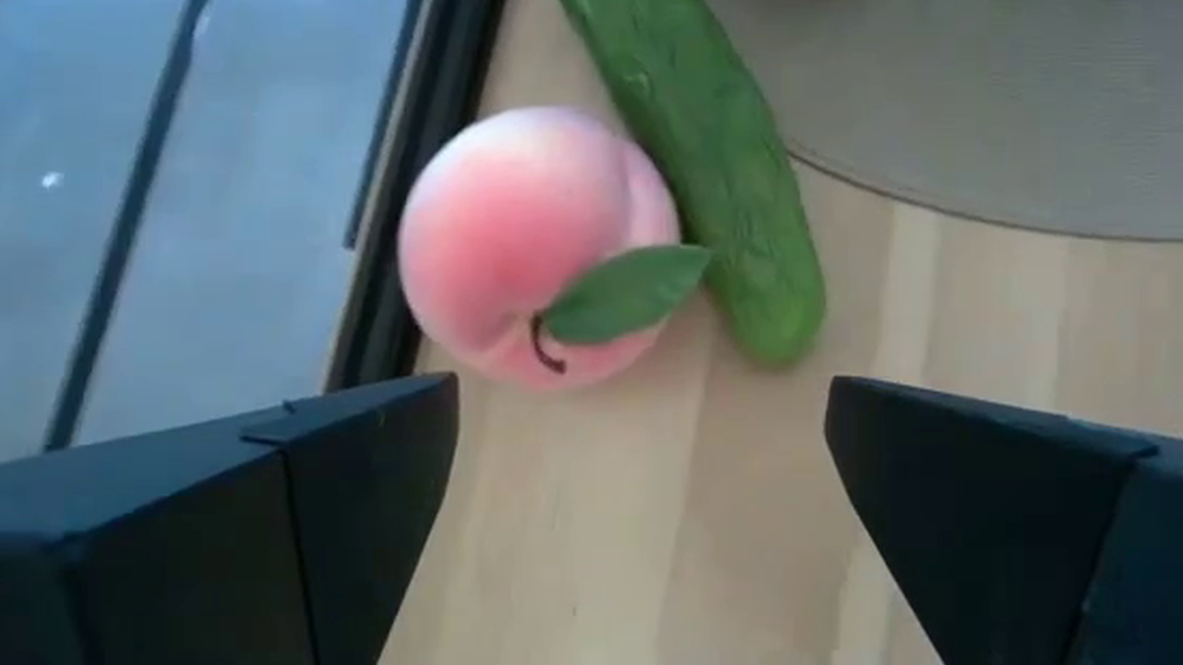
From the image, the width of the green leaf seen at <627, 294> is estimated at 1.8 centimetres.
